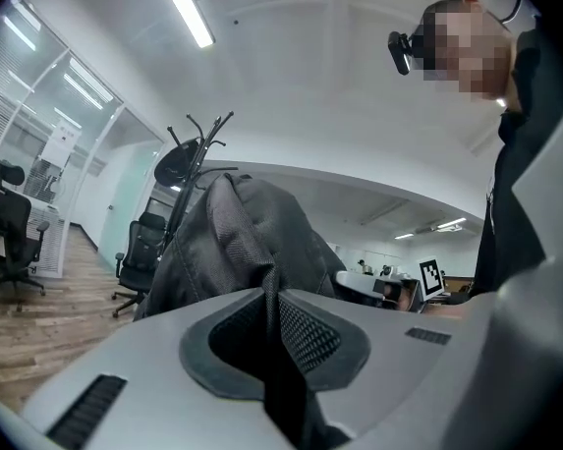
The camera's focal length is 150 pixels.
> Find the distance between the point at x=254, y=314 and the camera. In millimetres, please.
97 millimetres
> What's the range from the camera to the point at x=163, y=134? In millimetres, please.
1765 millimetres
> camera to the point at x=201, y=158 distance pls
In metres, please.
0.609 metres
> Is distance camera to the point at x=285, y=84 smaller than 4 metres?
yes
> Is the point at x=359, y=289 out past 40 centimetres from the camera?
no
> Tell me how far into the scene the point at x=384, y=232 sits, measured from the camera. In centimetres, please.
557.8 centimetres
